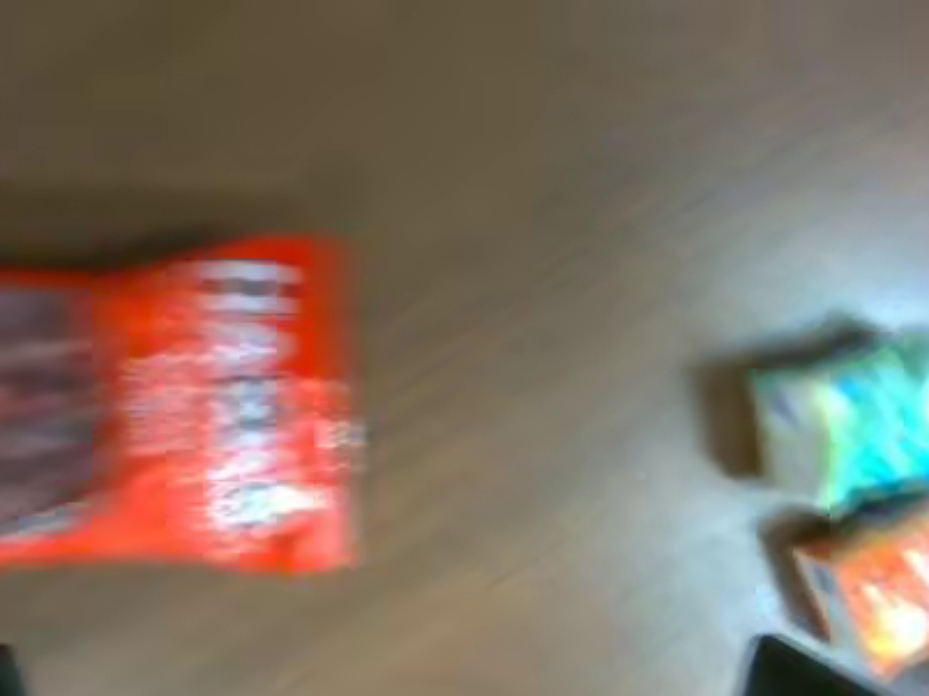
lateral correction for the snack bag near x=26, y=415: left
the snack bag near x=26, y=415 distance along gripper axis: 0.15m
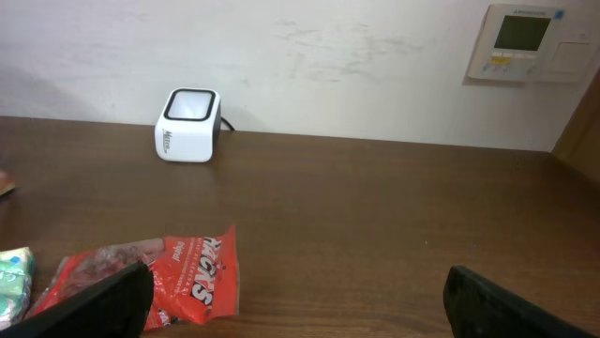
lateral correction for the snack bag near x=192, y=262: left
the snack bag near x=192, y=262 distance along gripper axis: 0.14m
